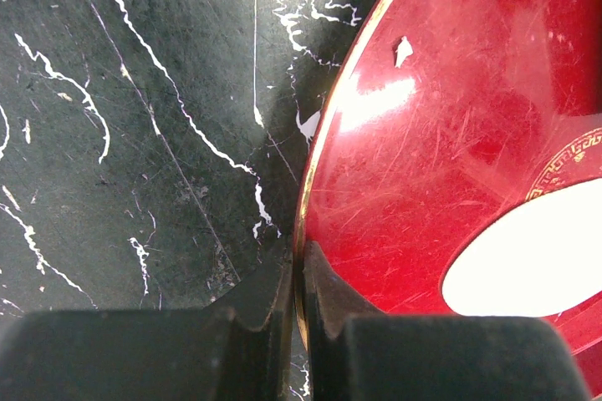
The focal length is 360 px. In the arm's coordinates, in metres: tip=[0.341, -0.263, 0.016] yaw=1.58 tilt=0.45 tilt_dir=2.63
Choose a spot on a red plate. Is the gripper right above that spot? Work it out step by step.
Red plate: at (459, 133)
Spot straight below the gripper: (297, 245)
Error right in the image ≈ 0.064 m
Error up in the image ≈ 0.044 m
Image right, in the arm's axes = (cos(yaw), sin(yaw)) = (cos(1.58), sin(1.58)) = (-0.009, 1.000)
Image up, in the arm's axes = (-sin(yaw), cos(yaw)) = (-1.000, -0.009)
Move = error right · image right + error up · image up = 0.064 · (-0.009, 1.000) + 0.044 · (-1.000, -0.009) = (-0.045, 0.064) m
New position = tip + move = (0.341, -0.263) + (-0.045, 0.064) = (0.296, -0.199) m
Distance to move = √((-0.045)² + 0.064²) = 0.078 m
Lined up (within 0.02 m)? 0.078 ≥ 0.02, so no
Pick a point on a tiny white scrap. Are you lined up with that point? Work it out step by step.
Tiny white scrap: at (405, 50)
Spot straight below the gripper: (297, 245)
Error right in the image ≈ 0.037 m
Error up in the image ≈ 0.075 m
Image right, in the arm's axes = (cos(yaw), sin(yaw)) = (cos(1.58), sin(1.58)) = (-0.009, 1.000)
Image up, in the arm's axes = (-sin(yaw), cos(yaw)) = (-1.000, -0.009)
Move = error right · image right + error up · image up = 0.037 · (-0.009, 1.000) + 0.075 · (-1.000, -0.009) = (-0.075, 0.036) m
New position = tip + move = (0.341, -0.263) + (-0.075, 0.036) = (0.266, -0.227) m
Distance to move = √((-0.075)² + 0.036²) = 0.083 m
Lined up (within 0.02 m)? 0.083 ≥ 0.02, so no
